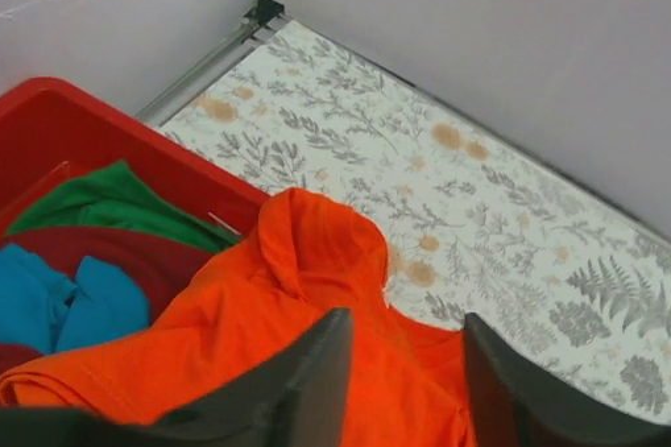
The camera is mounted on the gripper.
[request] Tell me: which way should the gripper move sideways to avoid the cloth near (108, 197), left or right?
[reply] right
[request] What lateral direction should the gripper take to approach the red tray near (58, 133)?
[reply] left
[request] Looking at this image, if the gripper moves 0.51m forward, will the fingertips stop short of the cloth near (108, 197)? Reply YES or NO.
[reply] NO
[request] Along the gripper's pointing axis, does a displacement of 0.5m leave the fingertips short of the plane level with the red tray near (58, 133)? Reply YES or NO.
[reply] NO
